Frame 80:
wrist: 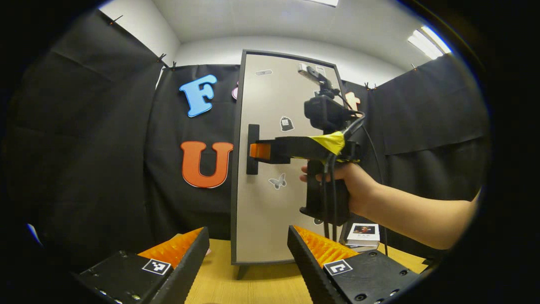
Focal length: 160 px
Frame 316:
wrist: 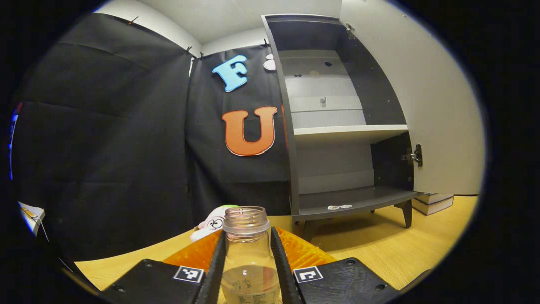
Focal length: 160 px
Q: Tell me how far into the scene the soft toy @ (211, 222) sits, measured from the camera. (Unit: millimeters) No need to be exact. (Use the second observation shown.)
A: 440 mm
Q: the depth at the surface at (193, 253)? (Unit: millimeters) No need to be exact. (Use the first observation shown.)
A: 89 mm
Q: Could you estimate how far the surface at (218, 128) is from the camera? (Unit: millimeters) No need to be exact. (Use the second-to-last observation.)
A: 944 mm
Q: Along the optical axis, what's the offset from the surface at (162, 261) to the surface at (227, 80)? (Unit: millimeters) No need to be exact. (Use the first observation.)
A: 949 mm
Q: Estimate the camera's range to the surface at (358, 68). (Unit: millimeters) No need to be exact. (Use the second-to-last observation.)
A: 1334 mm
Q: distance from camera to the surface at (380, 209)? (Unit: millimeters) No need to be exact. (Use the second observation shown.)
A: 584 mm
